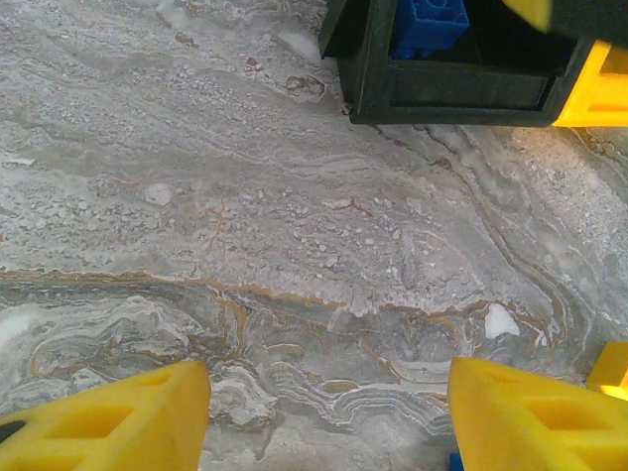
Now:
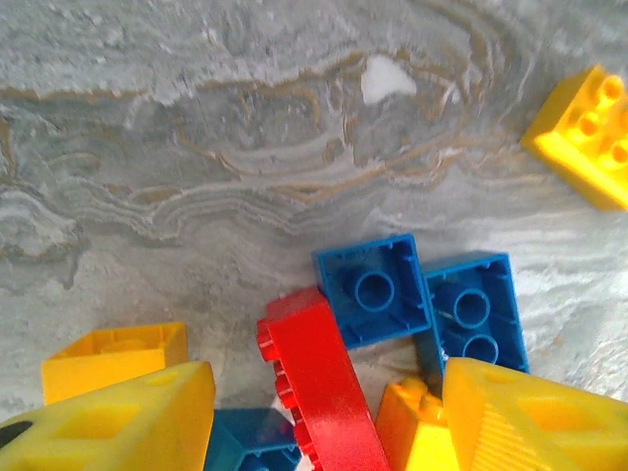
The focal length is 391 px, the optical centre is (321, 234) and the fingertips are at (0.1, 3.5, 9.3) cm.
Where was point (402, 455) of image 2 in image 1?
out of view
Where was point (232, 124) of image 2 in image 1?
[400, 338]
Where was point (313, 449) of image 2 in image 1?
out of view
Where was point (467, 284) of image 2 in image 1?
out of view
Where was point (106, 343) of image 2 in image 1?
out of view
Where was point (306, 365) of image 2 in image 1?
out of view
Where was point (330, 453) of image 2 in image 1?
out of view
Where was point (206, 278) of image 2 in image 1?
[365, 464]
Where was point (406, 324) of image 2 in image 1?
out of view
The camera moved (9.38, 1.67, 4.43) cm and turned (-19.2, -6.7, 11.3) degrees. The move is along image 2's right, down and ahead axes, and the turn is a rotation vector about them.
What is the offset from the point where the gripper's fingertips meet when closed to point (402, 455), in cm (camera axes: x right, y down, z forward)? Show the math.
In image 1: out of view, so can't triangulate
Estimated depth ≈ 12.5 cm
Right of the camera = (x - centre x) × depth / focal length = (402 - 321) × 12.5 / 391 = 2.6 cm
Down from the camera = (y - centre y) × depth / focal length = (455 - 234) × 12.5 / 391 = 7.1 cm
From the fingertips = (right, down, depth) - fingertips = (2.6, 7.1, 12.5) - (0.1, 3.5, 9.3) = (2.5, 3.6, 3.2) cm
Between the fingers? no
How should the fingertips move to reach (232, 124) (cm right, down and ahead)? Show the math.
In image 1: (400, 338)
Lens distortion: small
Without the rotation = (400, 338) rotated by (19.2, 6.7, -11.3) degrees = (453, 184)
Parallax in x = 453 - 232 = 221 px
Pixels from centre = 453 - 321 = 132 px
Depth = (focal length × move right - pixels from centre × move ahead) / parallax = (391 × 9.38 - 132 × 4.43) / 221 = (3667.58 - 584.76) / 221 = 3082.82 / 221 = 13.9 cm
Right of the camera = (x - centre x) × depth / focal length = (232 - 321) × 13.9 / 391 = -3.2 cm
Down from the camera = (y - centre y) × depth / focal length = (124 - 234) × 13.9 / 391 = -3.9 cm
From the fingertips = (right, down, depth) - fingertips = (-3.2, -3.9, 13.9) - (0.1, 3.5, 9.3) = (-3.3, -7.4, 4.6) cm
Between the fingers? no
